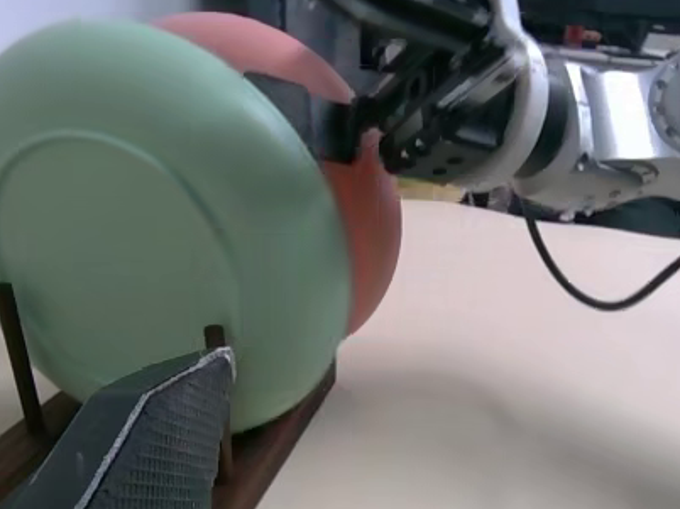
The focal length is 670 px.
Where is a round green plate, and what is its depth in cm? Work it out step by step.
Position in the image: (129, 183)
Endpoints: (5, 54), (293, 404)
Apparent size = sqrt((293 - 5)^2 + (404 - 54)^2) = 453 px
Physical size ≈ 17.9 cm
Depth = focal length * physical size / apparent size = 670 * 17.9 / 453 = 26.5 cm
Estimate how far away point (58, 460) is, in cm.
6.7
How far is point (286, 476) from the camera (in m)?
0.323
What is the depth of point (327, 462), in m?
0.335
